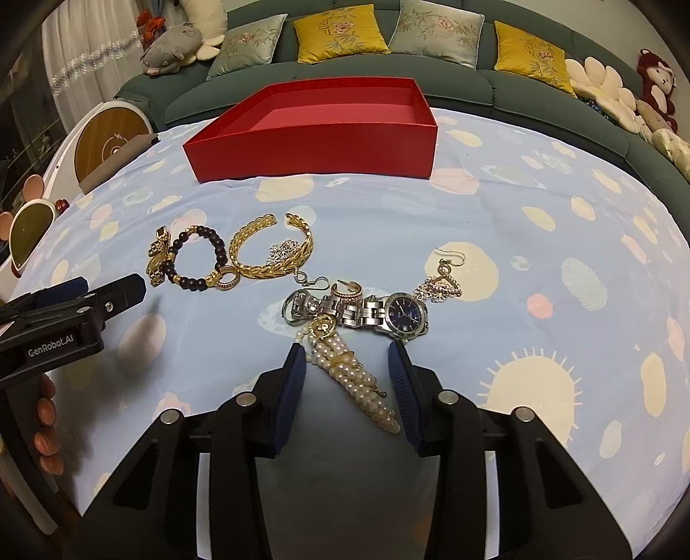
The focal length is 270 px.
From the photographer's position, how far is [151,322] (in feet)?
0.474

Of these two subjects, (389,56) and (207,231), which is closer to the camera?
(207,231)

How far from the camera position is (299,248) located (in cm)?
17.3

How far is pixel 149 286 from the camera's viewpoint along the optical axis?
16.5cm

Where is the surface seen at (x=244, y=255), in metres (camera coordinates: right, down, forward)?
(-0.069, -0.017, 0.173)

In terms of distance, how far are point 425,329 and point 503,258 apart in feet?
0.264

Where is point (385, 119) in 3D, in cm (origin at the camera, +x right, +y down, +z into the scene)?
(5.5, -21.6, 30.8)

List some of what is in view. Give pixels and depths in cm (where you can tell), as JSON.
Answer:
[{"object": "hoop earring", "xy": [347, 289]}, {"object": "gold ring", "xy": [227, 278]}, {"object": "dangling earring", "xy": [440, 287], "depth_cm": 14.6}, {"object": "pearl bracelet", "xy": [358, 379]}, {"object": "gold watch", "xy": [158, 259], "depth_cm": 17.7}, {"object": "silver watch", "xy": [403, 315], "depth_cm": 13.0}]

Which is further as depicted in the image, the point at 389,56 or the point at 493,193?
the point at 389,56

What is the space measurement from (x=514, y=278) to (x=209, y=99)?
122.4 cm

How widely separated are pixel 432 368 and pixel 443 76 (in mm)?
950

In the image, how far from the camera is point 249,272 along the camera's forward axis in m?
0.157

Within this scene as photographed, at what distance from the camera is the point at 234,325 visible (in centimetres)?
14.1

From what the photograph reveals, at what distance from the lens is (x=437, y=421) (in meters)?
0.069

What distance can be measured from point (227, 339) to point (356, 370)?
0.074 metres

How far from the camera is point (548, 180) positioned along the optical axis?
8.45 inches

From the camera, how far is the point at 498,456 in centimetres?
6.0

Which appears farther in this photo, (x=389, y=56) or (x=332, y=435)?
(x=389, y=56)
